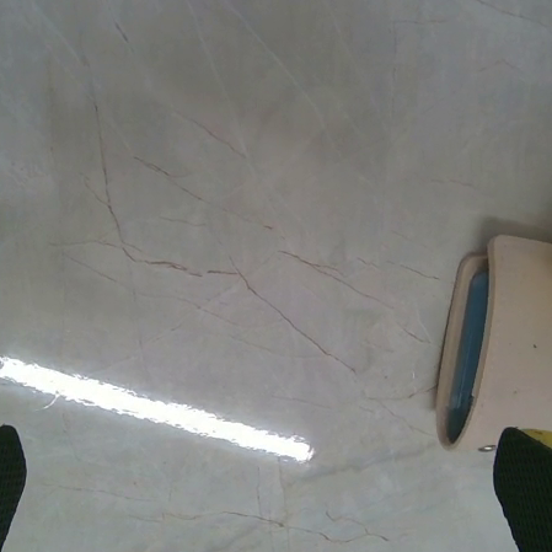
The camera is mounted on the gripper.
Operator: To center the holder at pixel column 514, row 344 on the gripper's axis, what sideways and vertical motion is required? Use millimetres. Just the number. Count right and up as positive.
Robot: [94, -28]
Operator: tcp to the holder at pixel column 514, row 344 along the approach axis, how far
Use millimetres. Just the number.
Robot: 77
